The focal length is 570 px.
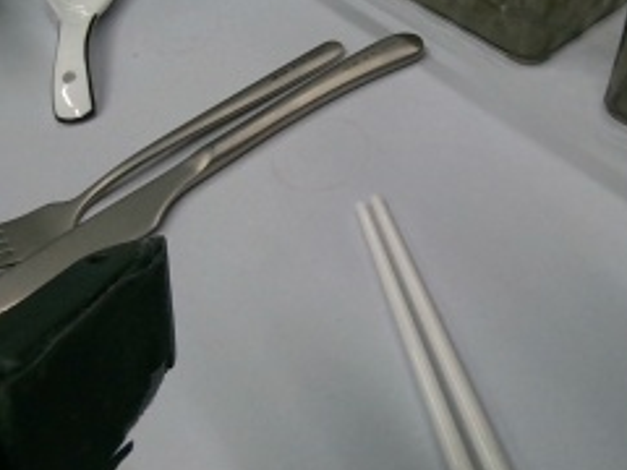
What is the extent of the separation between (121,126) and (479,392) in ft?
0.607

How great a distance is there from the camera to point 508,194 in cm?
19.3

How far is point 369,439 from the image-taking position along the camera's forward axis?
0.155m

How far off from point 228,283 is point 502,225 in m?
0.094

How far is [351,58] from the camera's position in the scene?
0.805 feet

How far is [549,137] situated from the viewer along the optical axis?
205 mm

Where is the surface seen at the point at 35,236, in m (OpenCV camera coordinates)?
(-0.099, 0.000, 0.219)

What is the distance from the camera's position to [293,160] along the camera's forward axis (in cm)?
22.2

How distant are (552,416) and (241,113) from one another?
167mm

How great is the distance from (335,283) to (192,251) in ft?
0.176

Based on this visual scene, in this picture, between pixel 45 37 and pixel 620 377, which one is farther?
pixel 45 37

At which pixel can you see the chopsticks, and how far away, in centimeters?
(437, 364), 16.2 centimeters

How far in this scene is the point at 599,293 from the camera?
16.4cm

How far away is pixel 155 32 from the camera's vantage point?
0.962 ft

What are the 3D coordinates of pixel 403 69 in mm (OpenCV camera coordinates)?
(40, -73, 243)

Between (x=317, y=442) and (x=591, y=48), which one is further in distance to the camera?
(x=591, y=48)

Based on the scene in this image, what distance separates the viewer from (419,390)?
160mm

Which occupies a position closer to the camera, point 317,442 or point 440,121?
point 317,442
